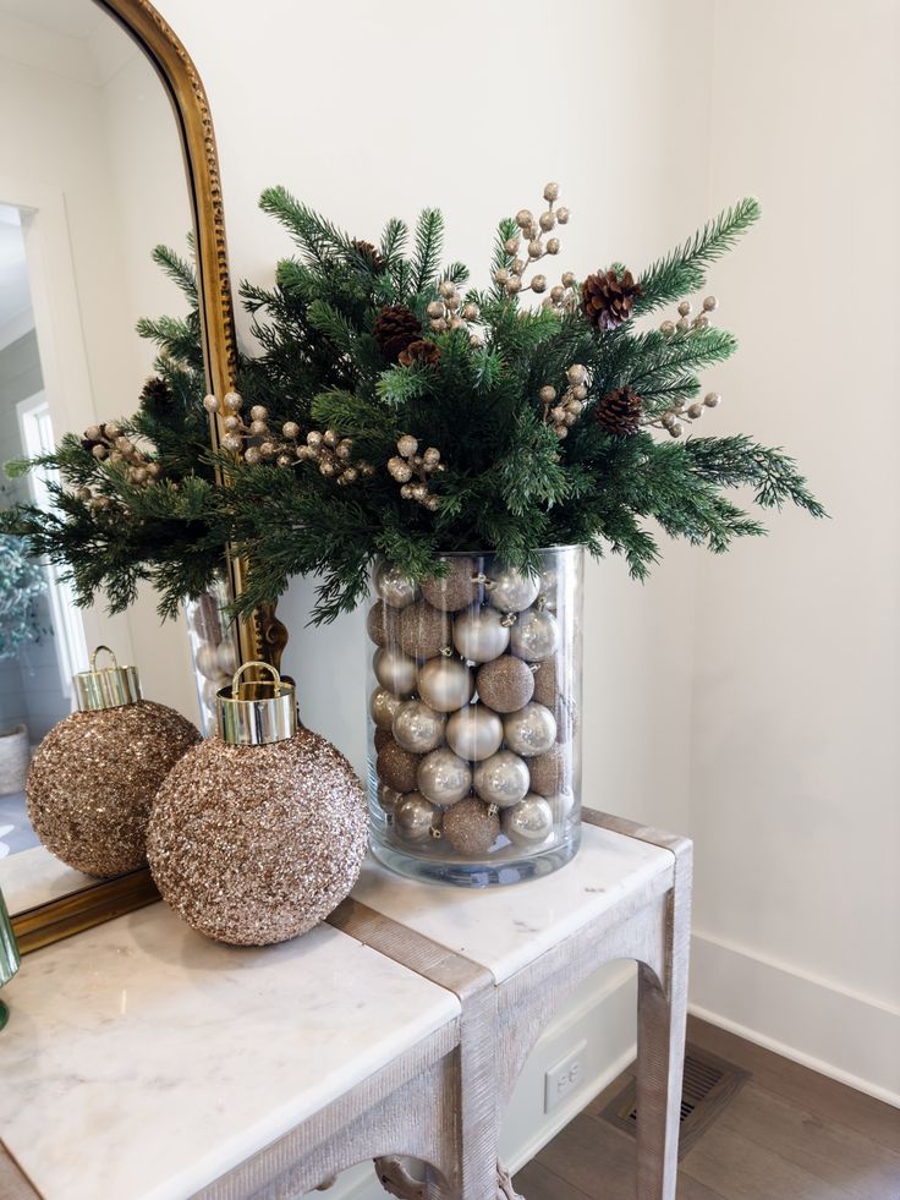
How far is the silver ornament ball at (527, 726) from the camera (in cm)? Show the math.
Edge pixels: (530, 702), (530, 757)
Physical size ~ 5.4 cm
Size in the image = 757 - 702 = 55 px
Focal length ~ 780 px
Depth = focal length * physical size / size in the image = 780 * 5.4 / 55 = 76.6 cm
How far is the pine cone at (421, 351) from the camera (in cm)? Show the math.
Edge pixels: (398, 356), (439, 353)
Physical size ~ 3.4 cm
Size in the image = sqrt((439 - 398)**2 + (356 - 353)**2) = 41 px
Depth = focal length * physical size / size in the image = 780 * 3.4 / 41 = 64.7 cm
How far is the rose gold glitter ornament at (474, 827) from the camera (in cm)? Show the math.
Edge pixels: (471, 796), (471, 858)
Physical size ~ 6.1 cm
Size in the image = 858 - 796 = 62 px
Depth = focal length * physical size / size in the image = 780 * 6.1 / 62 = 76.7 cm
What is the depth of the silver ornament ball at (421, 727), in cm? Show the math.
Edge pixels: (417, 700), (417, 754)
Physical size ~ 5.3 cm
Size in the image = 754 - 700 = 54 px
Depth = focal length * physical size / size in the image = 780 * 5.3 / 54 = 76.6 cm
